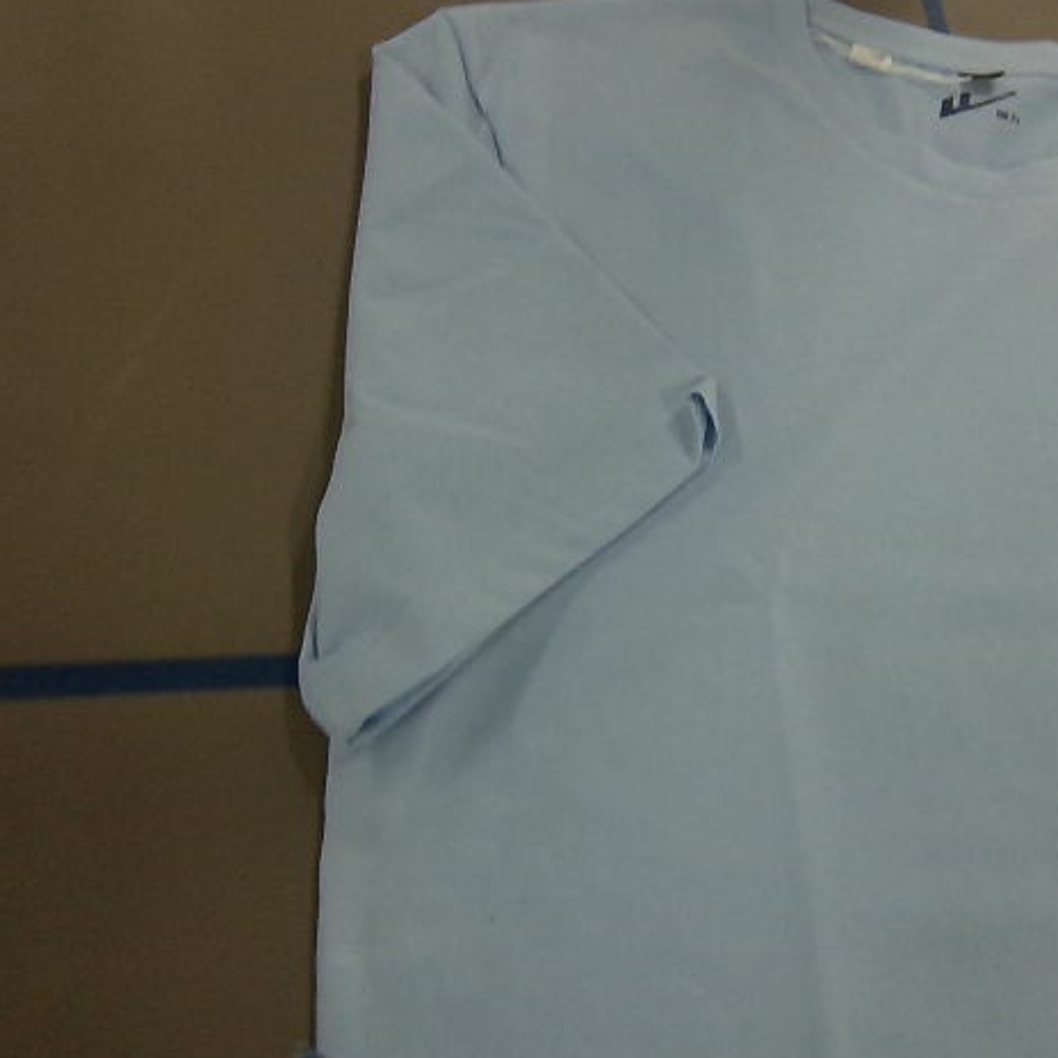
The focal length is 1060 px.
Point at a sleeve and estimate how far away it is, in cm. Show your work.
Pixel: (525, 416)
Endpoints: (347, 371), (713, 416)
Apparent size = √((713 - 347)² + (416 - 371)²) = 369 px
True size ≈ 12.1 cm
Depth = focal length × true size / apparent size = 1060 × 12.1 / 369 = 34.8 cm
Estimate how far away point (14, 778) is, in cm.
27.7
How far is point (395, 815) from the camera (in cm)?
29.2
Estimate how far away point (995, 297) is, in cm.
41.7
